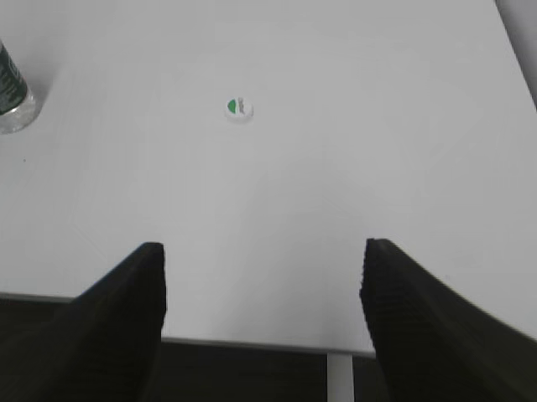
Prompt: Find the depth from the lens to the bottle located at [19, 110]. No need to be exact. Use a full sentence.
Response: From the viewpoint of this photo, the bottle located at [19, 110] is 416 mm away.

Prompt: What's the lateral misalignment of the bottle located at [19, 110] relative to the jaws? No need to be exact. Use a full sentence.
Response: The horizontal offset in the image from the tool tip to the bottle located at [19, 110] is 241 mm left.

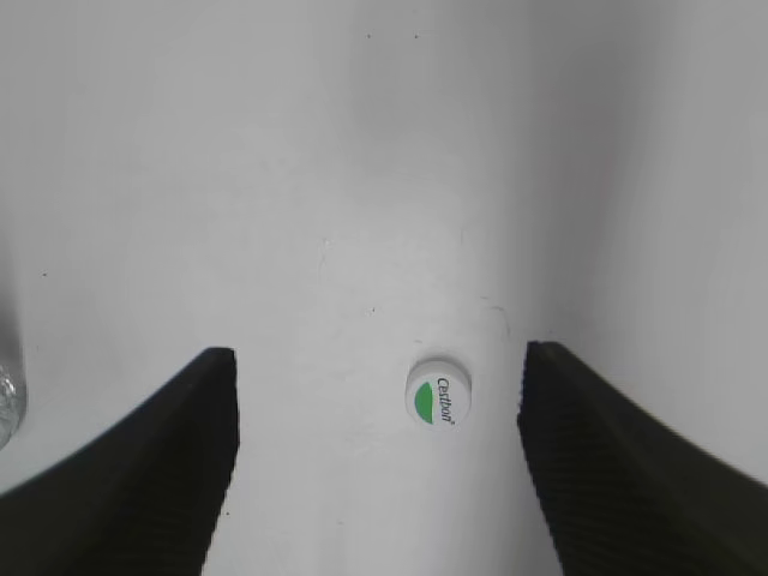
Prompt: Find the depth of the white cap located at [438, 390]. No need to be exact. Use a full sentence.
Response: From the viewpoint of this photo, the white cap located at [438, 390] is 280 mm away.

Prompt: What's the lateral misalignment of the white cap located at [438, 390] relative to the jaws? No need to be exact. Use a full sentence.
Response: The horizontal offset in the image from the tool tip to the white cap located at [438, 390] is 30 mm right.

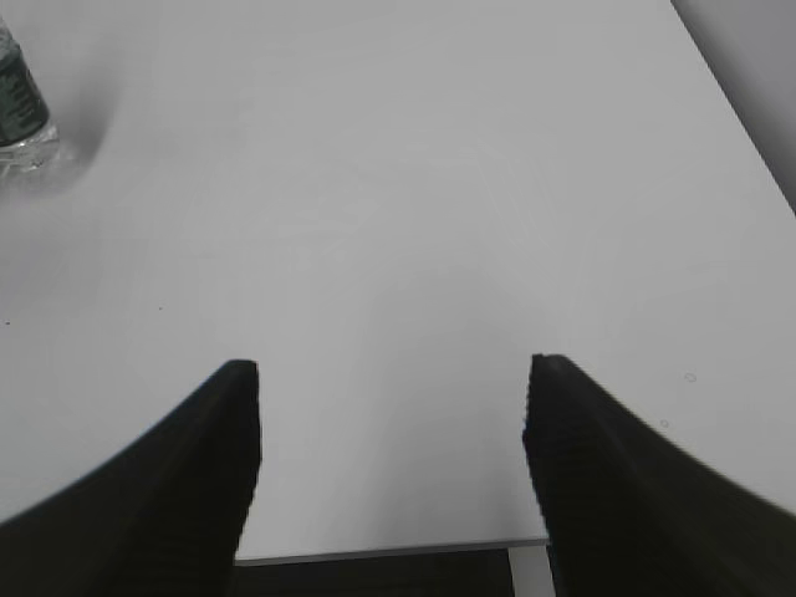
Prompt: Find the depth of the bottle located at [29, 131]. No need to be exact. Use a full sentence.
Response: From the viewpoint of this photo, the bottle located at [29, 131] is 450 mm away.

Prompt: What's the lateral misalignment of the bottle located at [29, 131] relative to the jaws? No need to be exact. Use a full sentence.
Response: The horizontal offset in the image from the tool tip to the bottle located at [29, 131] is 260 mm left.

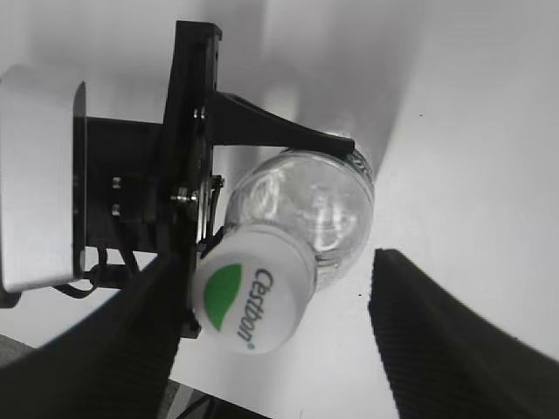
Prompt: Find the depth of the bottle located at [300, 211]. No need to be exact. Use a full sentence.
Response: From the viewpoint of this photo, the bottle located at [300, 211] is 148 mm away.

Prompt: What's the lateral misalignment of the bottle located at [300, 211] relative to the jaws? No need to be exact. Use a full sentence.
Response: The horizontal offset in the image from the tool tip to the bottle located at [300, 211] is 9 mm right.

